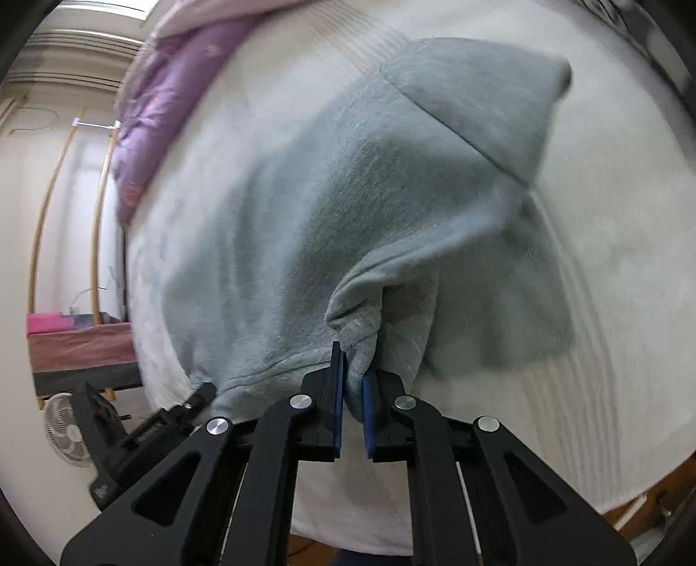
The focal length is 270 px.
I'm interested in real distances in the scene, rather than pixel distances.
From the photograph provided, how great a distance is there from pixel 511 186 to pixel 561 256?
70mm

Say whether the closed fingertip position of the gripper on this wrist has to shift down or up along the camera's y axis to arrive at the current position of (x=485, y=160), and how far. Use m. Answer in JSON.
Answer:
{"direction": "up", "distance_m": 0.120}

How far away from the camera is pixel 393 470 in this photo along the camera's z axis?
0.225 m

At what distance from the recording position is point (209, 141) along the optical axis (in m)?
0.423

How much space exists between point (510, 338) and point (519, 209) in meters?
0.098

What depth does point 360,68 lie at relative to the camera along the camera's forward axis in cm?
25.0

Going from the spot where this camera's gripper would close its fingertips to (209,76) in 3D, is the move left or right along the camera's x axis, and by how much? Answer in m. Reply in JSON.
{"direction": "left", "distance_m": 0.321}

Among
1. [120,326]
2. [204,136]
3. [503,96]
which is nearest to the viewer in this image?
[503,96]

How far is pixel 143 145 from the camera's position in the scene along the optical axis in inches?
20.91

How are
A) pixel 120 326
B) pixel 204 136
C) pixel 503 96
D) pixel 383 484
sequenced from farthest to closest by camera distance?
pixel 120 326, pixel 204 136, pixel 383 484, pixel 503 96

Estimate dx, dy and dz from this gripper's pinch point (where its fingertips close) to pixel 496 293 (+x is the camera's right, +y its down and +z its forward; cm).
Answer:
(11.2, -2.9, 4.9)

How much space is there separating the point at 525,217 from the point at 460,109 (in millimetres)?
92

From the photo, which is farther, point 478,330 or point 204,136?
point 204,136

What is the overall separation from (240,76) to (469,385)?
619mm

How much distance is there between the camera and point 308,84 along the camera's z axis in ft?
0.956

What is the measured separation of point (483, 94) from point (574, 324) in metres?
0.199

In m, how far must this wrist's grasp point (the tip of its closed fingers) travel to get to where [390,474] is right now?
0.195

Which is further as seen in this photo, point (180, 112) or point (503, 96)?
point (180, 112)

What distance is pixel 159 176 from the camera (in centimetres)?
58.1

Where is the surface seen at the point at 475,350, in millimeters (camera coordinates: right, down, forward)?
(103, 53, 191)

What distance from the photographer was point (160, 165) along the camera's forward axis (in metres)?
0.588

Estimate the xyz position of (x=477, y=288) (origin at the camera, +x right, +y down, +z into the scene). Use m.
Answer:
(0.098, 0.004, 0.183)

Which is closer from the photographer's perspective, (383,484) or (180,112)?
(383,484)

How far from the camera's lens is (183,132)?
507 mm

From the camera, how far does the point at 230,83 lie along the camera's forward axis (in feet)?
1.313

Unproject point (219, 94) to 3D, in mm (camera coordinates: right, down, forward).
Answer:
(-275, -408, 422)

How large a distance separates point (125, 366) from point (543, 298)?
5.036 ft
